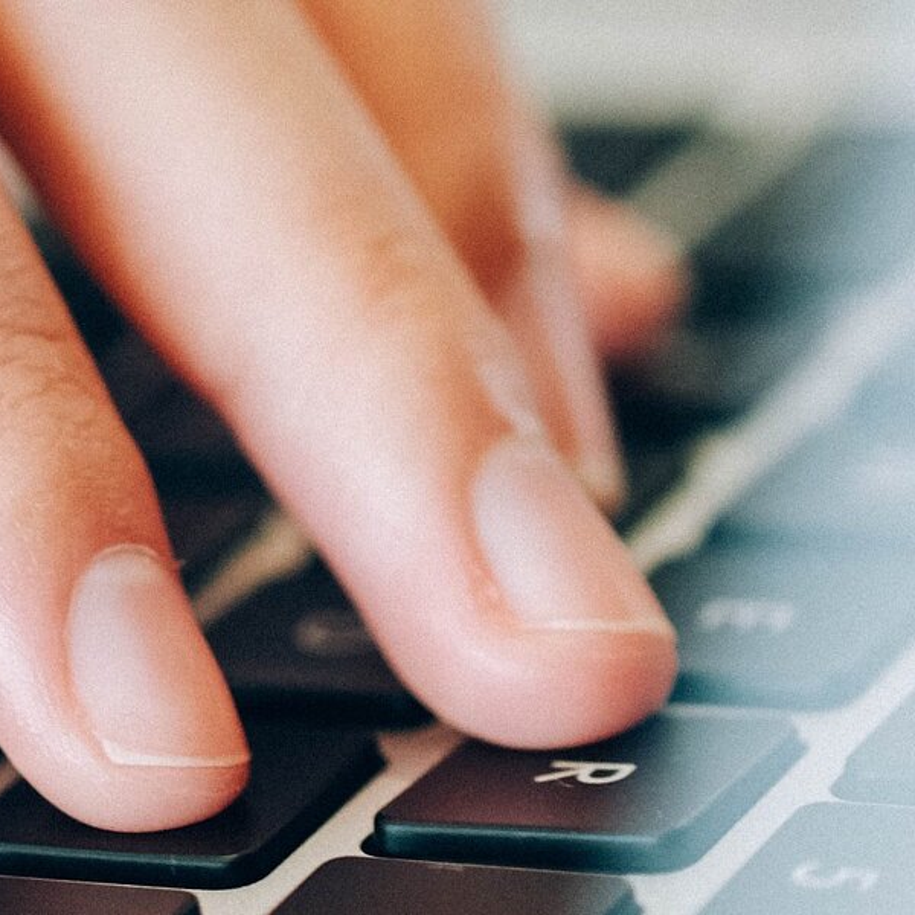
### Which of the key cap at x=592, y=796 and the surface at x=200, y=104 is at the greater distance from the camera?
surface at x=200, y=104

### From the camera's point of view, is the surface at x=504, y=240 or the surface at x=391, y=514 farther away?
surface at x=504, y=240

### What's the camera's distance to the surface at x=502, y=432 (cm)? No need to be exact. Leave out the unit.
21

